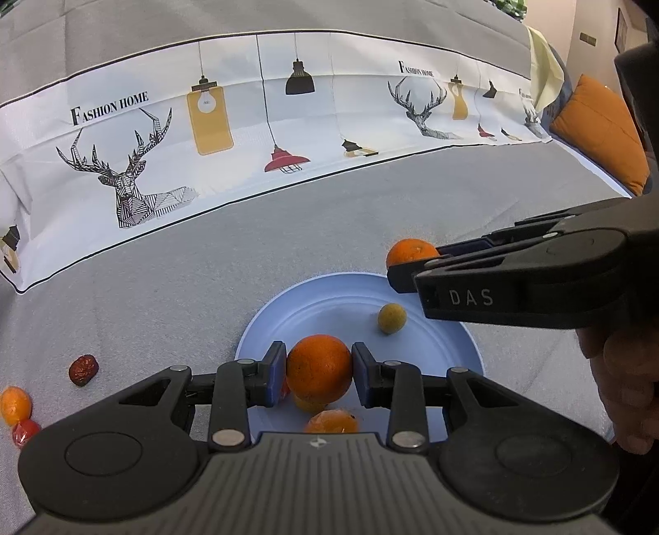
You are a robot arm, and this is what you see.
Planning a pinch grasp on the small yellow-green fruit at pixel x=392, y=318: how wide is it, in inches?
Roughly 1.1 in
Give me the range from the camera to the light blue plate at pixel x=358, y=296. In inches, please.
Roughly 11.1 in
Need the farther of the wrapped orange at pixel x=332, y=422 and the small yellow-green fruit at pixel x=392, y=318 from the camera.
The small yellow-green fruit
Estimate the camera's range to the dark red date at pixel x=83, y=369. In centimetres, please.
Roughly 19.7 cm
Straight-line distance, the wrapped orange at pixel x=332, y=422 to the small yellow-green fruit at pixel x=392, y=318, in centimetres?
Roughly 10.6 cm
